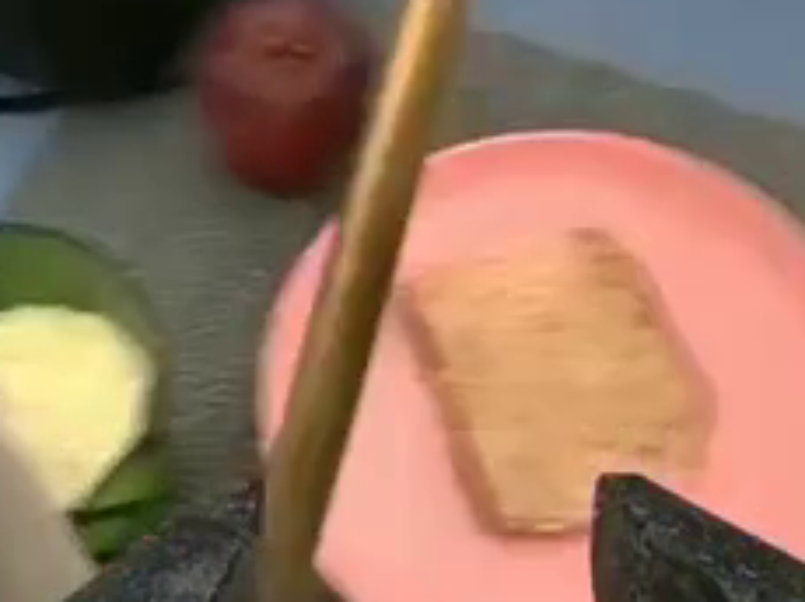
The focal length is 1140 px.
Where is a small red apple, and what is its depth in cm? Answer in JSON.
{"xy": [281, 78], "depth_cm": 37.9}
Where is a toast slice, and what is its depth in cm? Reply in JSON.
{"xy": [568, 383], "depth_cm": 37.8}
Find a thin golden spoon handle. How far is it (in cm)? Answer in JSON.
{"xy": [397, 138], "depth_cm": 10.9}
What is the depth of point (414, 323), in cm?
39.6
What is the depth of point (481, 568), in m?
0.360
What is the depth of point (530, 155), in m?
0.402
